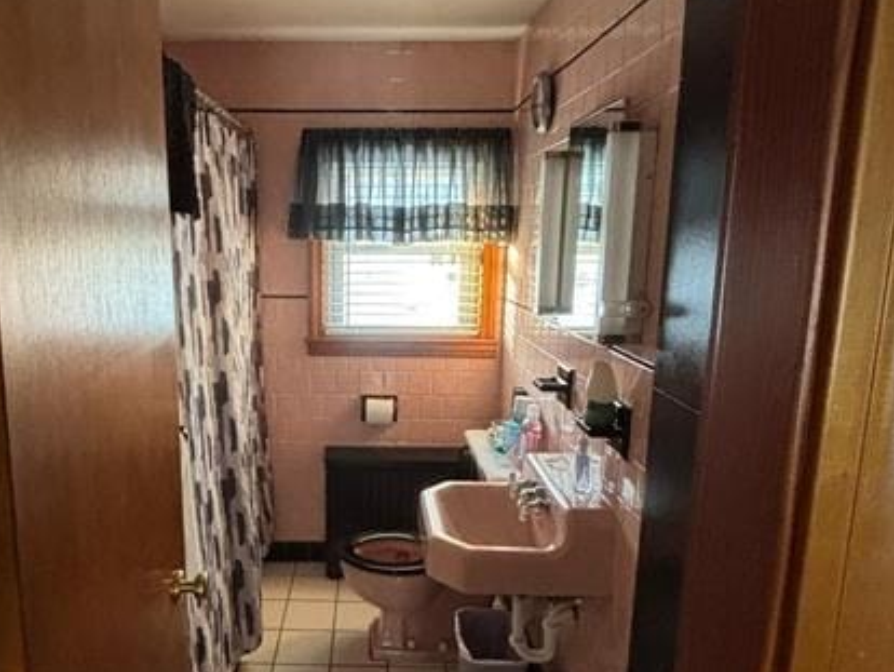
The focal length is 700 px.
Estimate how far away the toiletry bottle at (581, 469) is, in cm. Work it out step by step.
Endpoints: (583, 429), (583, 502)
True size ≈ 20.9 cm
Size in the image = 502 - 429 = 73 px
Depth = focal length · true size / size in the image = 700 · 20.9 / 73 = 200.4 cm
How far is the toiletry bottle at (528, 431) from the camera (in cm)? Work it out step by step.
Endpoints: (529, 399), (522, 463)
True size ≈ 23.1 cm
Size in the image = √((529 - 522)² + (463 - 399)²) = 64 px
Depth = focal length · true size / size in the image = 700 · 23.1 / 64 = 252.7 cm
